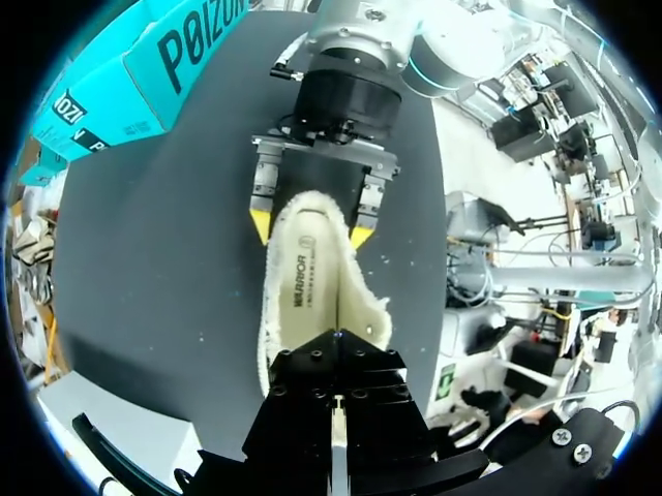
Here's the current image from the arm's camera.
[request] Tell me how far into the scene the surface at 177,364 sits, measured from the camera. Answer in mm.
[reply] Depth: 183 millimetres.
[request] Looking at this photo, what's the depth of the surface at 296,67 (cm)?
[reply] The depth is 24.7 centimetres.
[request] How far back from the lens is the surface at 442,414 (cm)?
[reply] That's 121.4 centimetres.
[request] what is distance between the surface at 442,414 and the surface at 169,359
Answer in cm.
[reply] Around 184.6 centimetres.
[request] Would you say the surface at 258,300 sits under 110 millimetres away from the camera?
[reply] No.
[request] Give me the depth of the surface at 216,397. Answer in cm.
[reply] It's roughly 19.3 centimetres from the lens.
